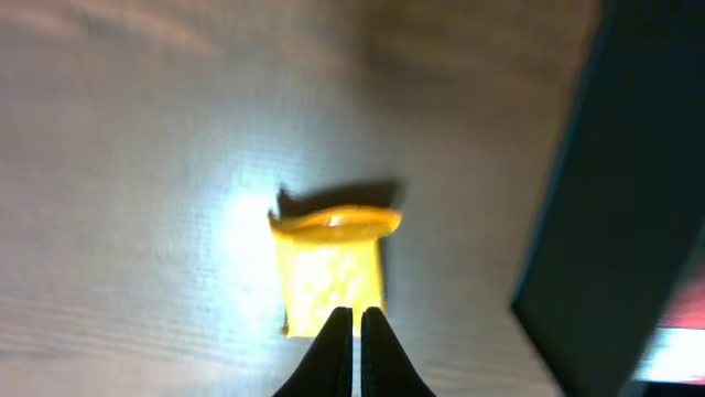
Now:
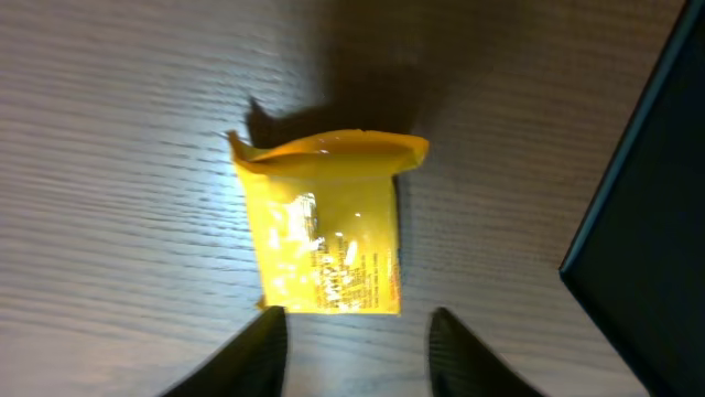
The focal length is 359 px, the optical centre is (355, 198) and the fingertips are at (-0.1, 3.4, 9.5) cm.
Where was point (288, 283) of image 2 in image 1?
[306, 316]
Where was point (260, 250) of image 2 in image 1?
[287, 292]
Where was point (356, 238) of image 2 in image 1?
[353, 282]
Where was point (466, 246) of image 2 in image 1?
[434, 287]
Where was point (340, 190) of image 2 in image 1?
[342, 248]
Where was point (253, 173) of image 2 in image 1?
[283, 238]
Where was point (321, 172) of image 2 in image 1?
[329, 237]
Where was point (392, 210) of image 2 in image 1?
[378, 262]
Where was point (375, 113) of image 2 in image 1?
[365, 194]
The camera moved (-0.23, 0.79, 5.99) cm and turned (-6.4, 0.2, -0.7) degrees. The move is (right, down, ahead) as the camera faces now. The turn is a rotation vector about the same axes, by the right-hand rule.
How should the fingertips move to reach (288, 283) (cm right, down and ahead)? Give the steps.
In image 1: (306, 316)
Lens distortion: small, but the shift is too small to rely on once the turn is undone
Depth ~ 12.6 cm
Right of the camera = (x - centre x) * depth / focal length = (288 - 355) * 12.6 / 359 = -2.4 cm
Down from the camera = (y - centre y) * depth / focal length = (283 - 198) * 12.6 / 359 = 3.0 cm
Offset = (right, down, depth) - fingertips = (-2.4, 3.0, 12.6) - (-0.1, 3.4, 9.5) = (-2.3, -0.4, 3.1) cm
Is that point where the fingertips would close? no
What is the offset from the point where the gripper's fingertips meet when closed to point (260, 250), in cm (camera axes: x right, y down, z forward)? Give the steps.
In image 1: (287, 292)
Lens distortion: small
Without the rotation = (287, 292) rotated by (6.4, -0.2, 0.7) degrees = (286, 249)
Disparity in x = 286 - 260 = 26 px
Pixels from centre = 286 - 355 = -69 px
Depth = (focal length * move right - pixels from centre * move ahead) / disparity = (359 * (-0.23) - (-69) * 5.99) / 26 = (-82.57 - (-413.31)) / 26 = 330.74 / 26 = 12.7 cm
Right of the camera = (x - centre x) * depth / focal length = (260 - 355) * 12.7 / 359 = -3.4 cm
Down from the camera = (y - centre y) * depth / focal length = (250 - 198) * 12.7 / 359 = 1.8 cm
Offset = (right, down, depth) - fingertips = (-3.4, 1.8, 12.7) - (-0.1, 3.4, 9.5) = (-3.3, -1.6, 3.2) cm
Is that point where the fingertips would close? no
